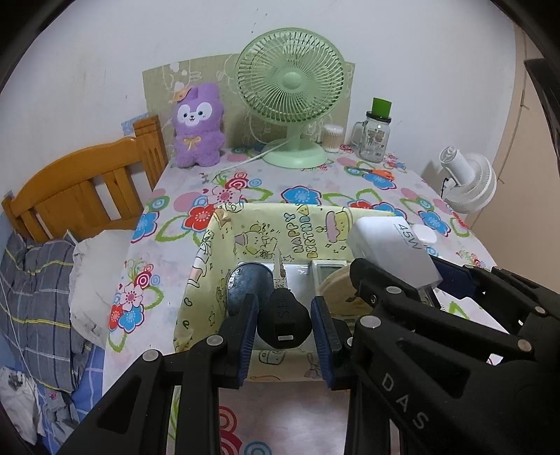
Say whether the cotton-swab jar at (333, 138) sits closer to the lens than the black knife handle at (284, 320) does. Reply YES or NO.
NO
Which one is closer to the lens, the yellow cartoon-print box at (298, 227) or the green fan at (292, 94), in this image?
The yellow cartoon-print box
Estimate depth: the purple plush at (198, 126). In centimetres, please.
Approximately 42.4 cm
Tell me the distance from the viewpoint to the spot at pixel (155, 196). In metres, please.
Approximately 0.401 m
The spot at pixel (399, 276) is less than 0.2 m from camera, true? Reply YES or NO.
YES
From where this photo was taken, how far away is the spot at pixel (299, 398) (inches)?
Approximately 6.8 in
